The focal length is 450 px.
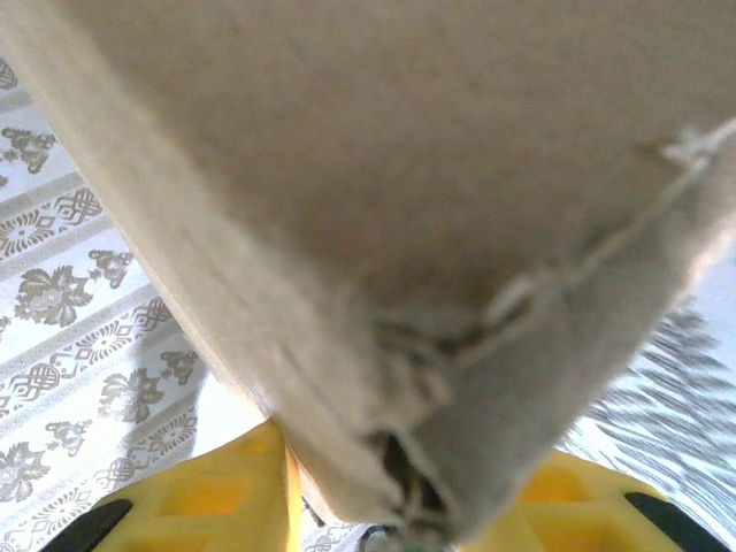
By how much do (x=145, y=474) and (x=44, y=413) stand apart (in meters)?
0.134

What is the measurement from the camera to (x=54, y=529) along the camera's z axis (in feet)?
1.623

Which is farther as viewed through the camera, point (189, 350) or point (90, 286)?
point (189, 350)

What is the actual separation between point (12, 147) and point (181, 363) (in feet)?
0.944

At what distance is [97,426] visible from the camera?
19.98 inches

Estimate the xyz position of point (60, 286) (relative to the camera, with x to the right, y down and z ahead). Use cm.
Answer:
(-33.6, 1.2, 48.0)

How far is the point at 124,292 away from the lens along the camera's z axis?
0.510 meters

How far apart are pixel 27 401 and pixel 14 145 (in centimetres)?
26.8

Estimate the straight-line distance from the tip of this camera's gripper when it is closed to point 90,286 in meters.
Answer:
0.508

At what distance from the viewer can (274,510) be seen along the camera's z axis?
64 millimetres

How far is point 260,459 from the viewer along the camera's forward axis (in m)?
0.075

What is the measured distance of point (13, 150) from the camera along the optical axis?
45.0cm

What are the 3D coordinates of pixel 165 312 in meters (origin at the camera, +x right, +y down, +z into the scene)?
(-0.246, 0.044, 0.533)

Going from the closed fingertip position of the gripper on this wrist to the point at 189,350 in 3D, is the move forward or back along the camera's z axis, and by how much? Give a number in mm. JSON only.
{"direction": "forward", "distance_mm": 456}

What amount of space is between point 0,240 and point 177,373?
22.9cm

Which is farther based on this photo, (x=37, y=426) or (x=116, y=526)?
(x=37, y=426)

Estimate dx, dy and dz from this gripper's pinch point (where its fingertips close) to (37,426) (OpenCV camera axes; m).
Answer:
(-0.362, 0.127, 0.387)

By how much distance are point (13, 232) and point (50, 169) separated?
0.245 ft

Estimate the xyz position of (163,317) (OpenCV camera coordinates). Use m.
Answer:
(-0.247, 0.050, 0.533)

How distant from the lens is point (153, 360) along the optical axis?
53.0 centimetres

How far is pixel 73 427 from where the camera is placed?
1.627ft

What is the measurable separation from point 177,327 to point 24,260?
169 mm

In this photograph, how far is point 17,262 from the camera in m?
0.461
